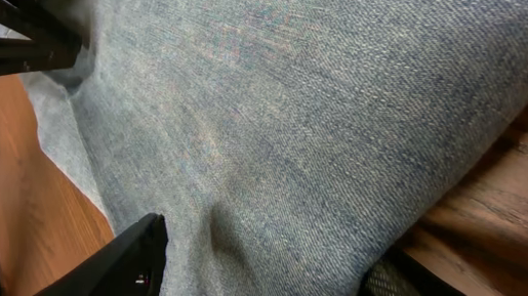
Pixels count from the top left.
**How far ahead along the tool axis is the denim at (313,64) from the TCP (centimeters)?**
4.8

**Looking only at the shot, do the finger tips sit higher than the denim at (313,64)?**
no

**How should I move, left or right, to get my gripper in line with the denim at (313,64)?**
right

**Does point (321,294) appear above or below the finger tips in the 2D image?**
below

